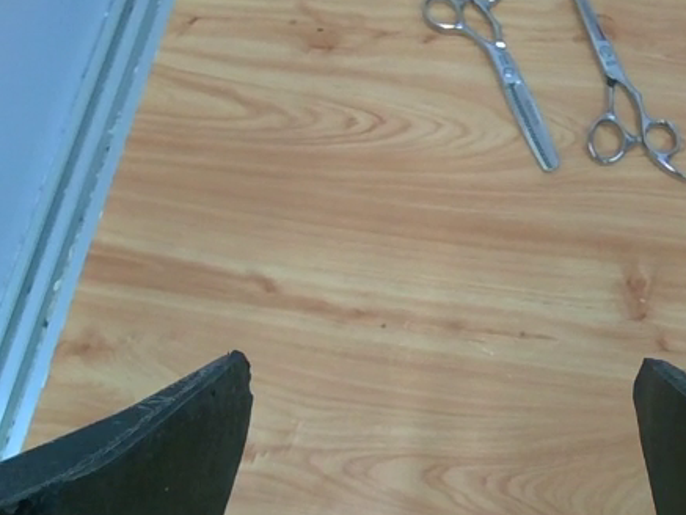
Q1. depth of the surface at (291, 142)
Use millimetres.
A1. 434 millimetres

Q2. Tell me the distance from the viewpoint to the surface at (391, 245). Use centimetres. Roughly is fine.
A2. 40 centimetres

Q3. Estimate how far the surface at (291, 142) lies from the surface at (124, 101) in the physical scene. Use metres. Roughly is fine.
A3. 0.13 metres

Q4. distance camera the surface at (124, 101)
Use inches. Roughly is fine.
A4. 19 inches

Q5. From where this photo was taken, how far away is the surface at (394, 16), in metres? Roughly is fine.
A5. 0.45 metres

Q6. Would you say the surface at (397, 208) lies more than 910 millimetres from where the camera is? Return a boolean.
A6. false

